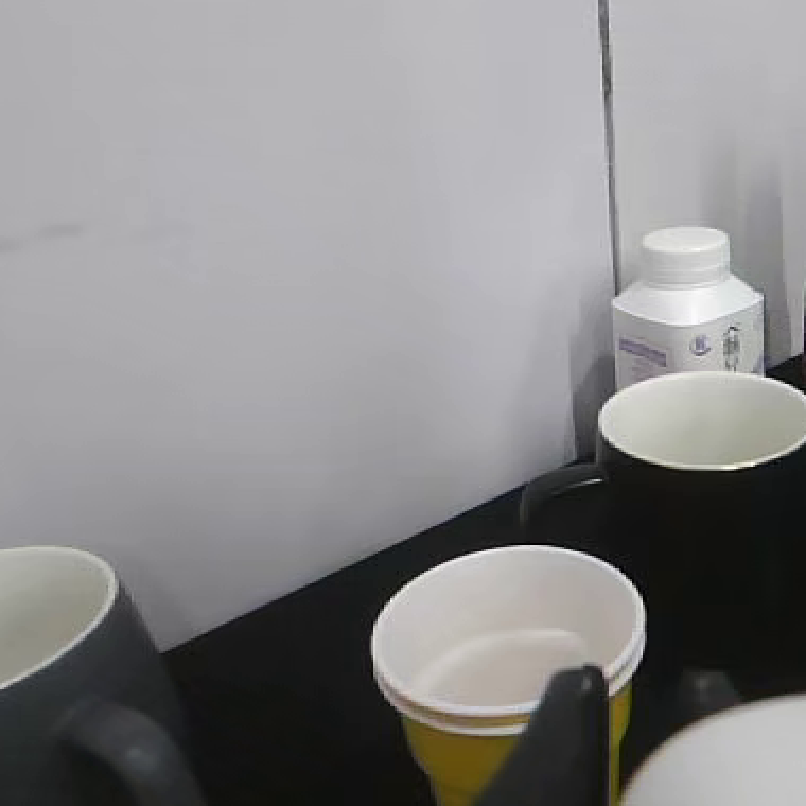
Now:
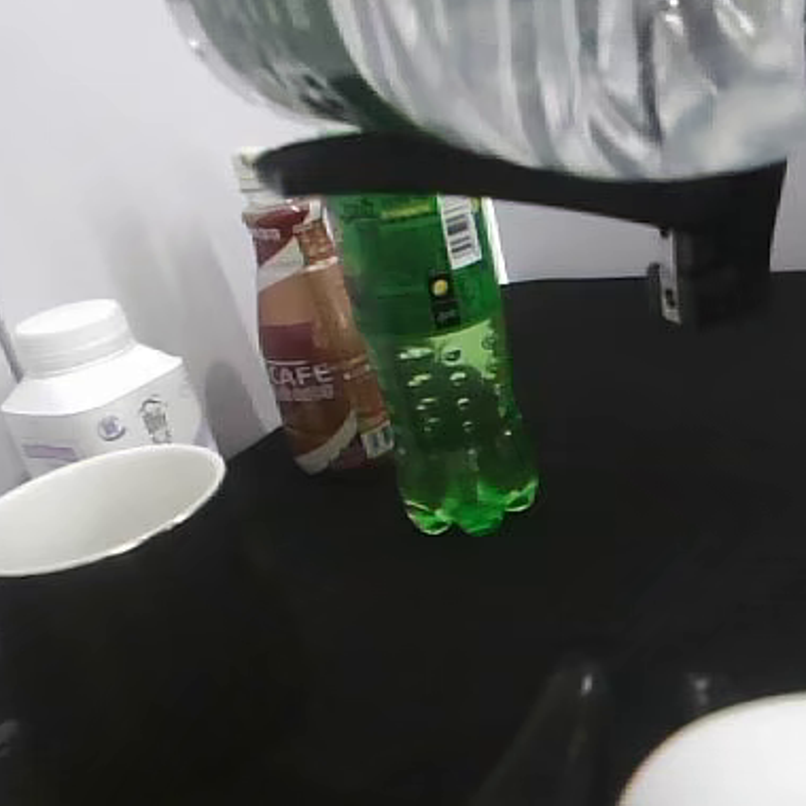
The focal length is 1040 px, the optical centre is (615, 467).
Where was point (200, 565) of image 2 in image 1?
[781, 494]
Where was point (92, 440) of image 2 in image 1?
[684, 351]
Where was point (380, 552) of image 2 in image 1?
out of view
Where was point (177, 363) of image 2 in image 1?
[758, 299]
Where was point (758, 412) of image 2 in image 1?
out of view
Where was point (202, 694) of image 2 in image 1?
[747, 600]
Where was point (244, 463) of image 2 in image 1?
hidden
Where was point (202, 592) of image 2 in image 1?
[775, 518]
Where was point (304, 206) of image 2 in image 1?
out of view
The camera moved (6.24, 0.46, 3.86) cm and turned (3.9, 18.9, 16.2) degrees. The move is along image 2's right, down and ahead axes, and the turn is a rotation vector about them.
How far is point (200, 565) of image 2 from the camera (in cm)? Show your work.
Same point in image 1: (781, 494)
Lens distortion: small
With the camera's turn undone = (781, 494) rotated by (-3.9, -18.9, -16.2) degrees = (450, 566)
Disparity in x = 450 − 200 = 250 px
Pixels from centre = 450 − 615 = -165 px
Depth = (focal length × move right − pixels from centre × move ahead) / disparity = (1040 × 6.24 − (-165) × 3.86) / 250 = (6489.6 − (-636.9)) / 250 = 7126.5 / 250 = 28.5 cm
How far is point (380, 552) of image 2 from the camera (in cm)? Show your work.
Same point in image 1: out of view, so can't triangulate
Depth ≈ 40.5 cm
